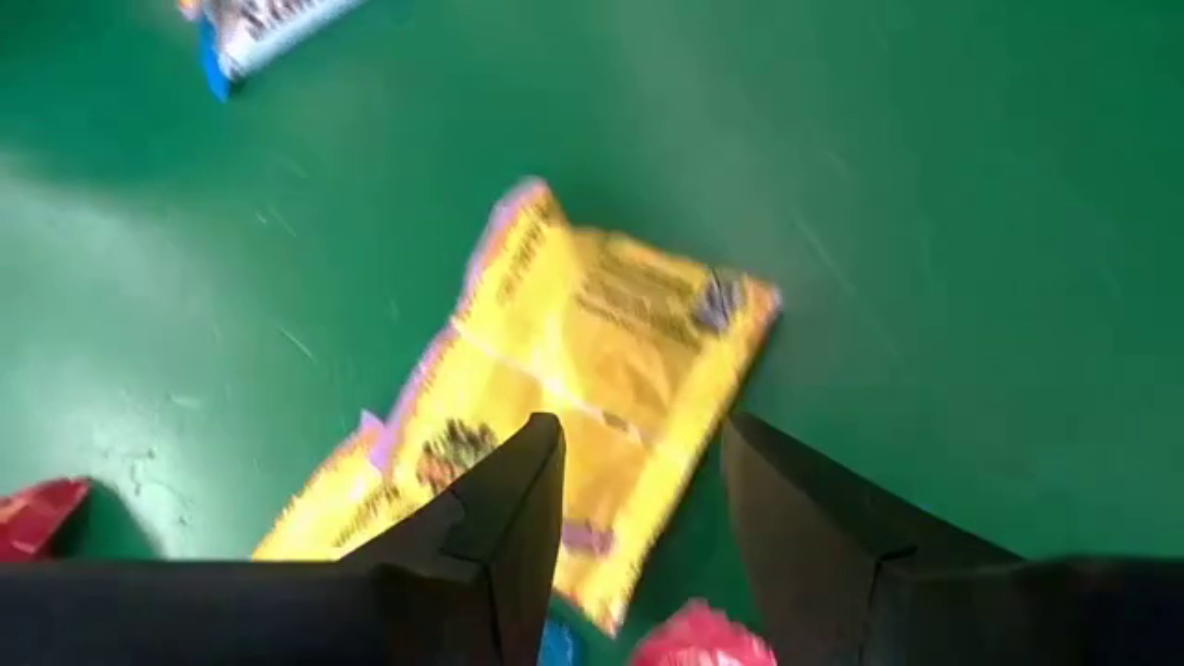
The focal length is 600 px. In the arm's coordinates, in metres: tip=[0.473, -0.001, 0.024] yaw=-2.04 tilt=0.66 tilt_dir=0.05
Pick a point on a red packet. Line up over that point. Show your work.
Red packet: at (34, 509)
Going straight down, the gripper lands at: (679, 447)
Offset right in the picture ≈ -0.203 m
Offset up in the picture ≈ -0.017 m
Picture right, in the arm's axes = (cos(yaw), sin(yaw)) = (cos(-2.04), sin(-2.04)) = (-0.452, -0.892)
Picture up, in the arm's axes = (-sin(yaw), cos(yaw)) = (0.892, -0.452)
Move = offset right × picture right + offset up × picture up = -0.203 × (-0.452, -0.892) + (-0.017) × (0.892, -0.452) = (0.077, 0.189) m
Target = tip + move = (0.473, -0.001) + (0.077, 0.189) = (0.550, 0.188) m
Length of the move = √(0.077² + 0.189²) = 0.204 m
Lined up before moving (within 0.02 m)? 0.204 ≥ 0.02, so no
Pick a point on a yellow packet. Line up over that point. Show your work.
Yellow packet: at (602, 333)
Going straight down, the gripper lands at: (679, 447)
Offset right in the picture ≈ -0.015 m
Offset up in the picture ≈ 0.026 m
Picture right, in the arm's axes = (cos(yaw), sin(yaw)) = (cos(-2.04), sin(-2.04)) = (-0.452, -0.892)
Picture up, in the arm's axes = (-sin(yaw), cos(yaw)) = (0.892, -0.452)
Move = offset right × picture right + offset up × picture up = -0.015 × (-0.452, -0.892) + 0.026 × (0.892, -0.452) = (0.030, 0.002) m
Target = tip + move = (0.473, -0.001) + (0.030, 0.002) = (0.503, 0.001) m
Length of the move = √(0.030² + 0.002²) = 0.030 m
Lined up before moving (within 0.02 m)? 0.030 ≥ 0.02, so no
